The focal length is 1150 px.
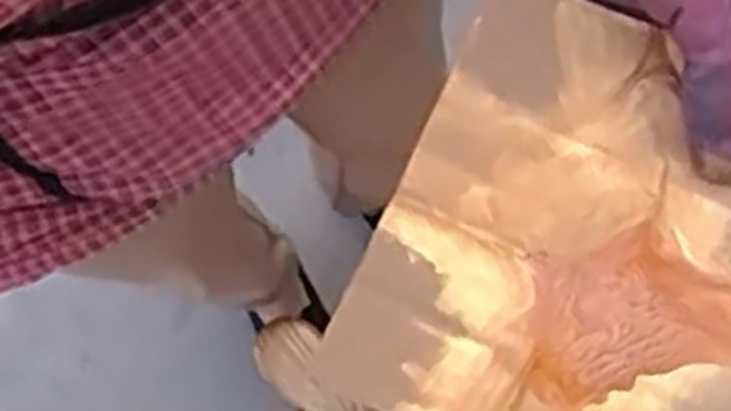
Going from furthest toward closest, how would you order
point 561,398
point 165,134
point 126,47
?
point 165,134 > point 126,47 > point 561,398

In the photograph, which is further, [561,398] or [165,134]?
[165,134]

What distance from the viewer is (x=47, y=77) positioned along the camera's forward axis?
1.372 feet

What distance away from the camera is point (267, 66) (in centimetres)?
45.9

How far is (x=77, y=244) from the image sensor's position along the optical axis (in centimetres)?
53.5

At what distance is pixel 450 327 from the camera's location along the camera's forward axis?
338mm

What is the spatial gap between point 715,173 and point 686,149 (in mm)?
14

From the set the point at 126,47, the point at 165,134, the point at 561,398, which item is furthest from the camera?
the point at 165,134

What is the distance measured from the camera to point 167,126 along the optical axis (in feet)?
1.497

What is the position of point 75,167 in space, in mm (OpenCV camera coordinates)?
(-106, -14, 452)

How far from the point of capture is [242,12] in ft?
1.400

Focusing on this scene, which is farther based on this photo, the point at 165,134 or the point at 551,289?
the point at 165,134

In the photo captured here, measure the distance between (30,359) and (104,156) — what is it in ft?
2.716

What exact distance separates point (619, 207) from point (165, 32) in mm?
175

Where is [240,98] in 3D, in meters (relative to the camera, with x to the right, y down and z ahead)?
(-0.047, -0.042, 0.464)

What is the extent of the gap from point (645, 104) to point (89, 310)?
3.312 feet

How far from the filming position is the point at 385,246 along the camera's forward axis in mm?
344

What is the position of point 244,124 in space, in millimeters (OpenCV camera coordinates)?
(-47, -32, 475)

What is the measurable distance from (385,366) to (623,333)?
71 millimetres

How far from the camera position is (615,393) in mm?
330

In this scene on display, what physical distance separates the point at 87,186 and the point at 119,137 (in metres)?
0.028

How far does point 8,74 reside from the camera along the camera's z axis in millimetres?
406
